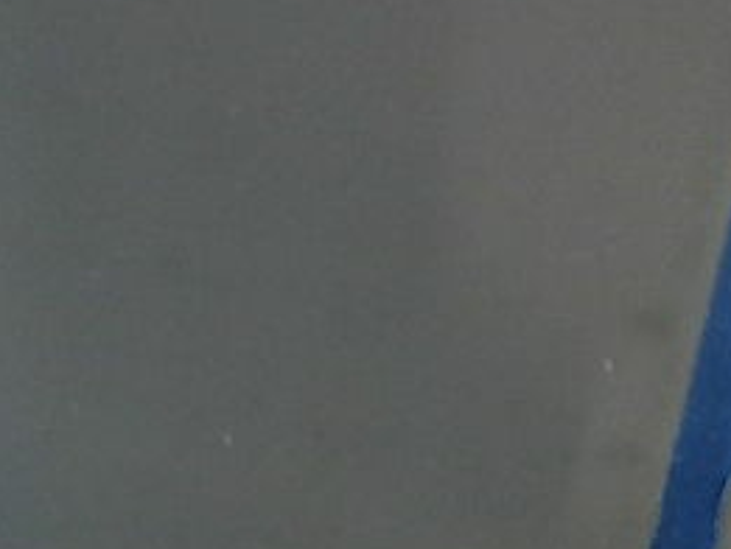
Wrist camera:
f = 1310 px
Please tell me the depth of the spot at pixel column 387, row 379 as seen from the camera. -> 17.4 centimeters
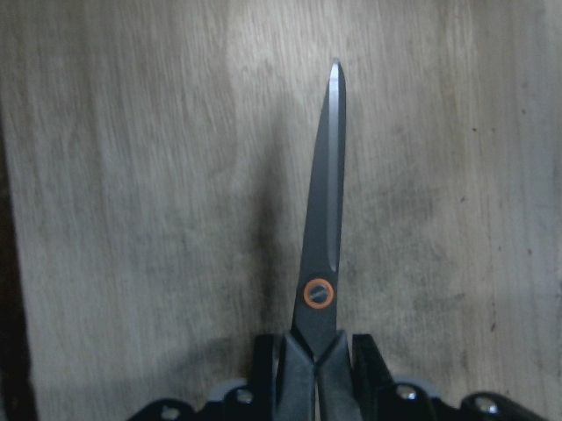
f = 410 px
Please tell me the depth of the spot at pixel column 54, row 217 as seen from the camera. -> 15.2 centimeters
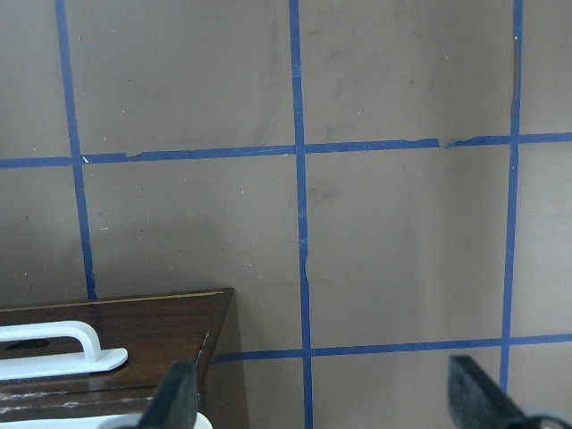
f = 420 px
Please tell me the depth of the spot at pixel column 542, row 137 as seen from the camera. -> 45.8 centimeters
